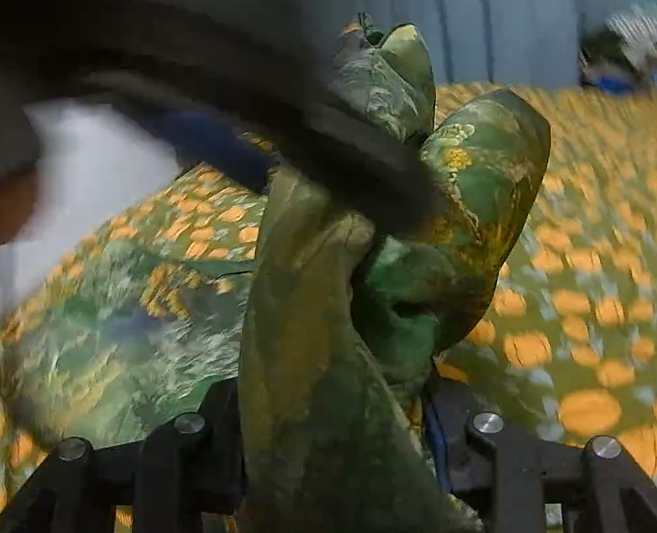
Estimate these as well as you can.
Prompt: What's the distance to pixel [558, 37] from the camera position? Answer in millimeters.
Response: Roughly 1656 mm from the viewpoint.

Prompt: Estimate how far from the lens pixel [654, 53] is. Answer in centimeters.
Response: I'd estimate 137.1 cm.

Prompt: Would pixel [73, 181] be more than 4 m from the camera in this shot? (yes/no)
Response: No.

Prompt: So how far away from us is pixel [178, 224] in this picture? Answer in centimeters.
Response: Its depth is about 66.9 cm.

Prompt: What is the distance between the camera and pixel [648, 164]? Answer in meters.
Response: It's about 0.645 m away.

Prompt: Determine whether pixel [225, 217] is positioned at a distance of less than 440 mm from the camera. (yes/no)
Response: No.

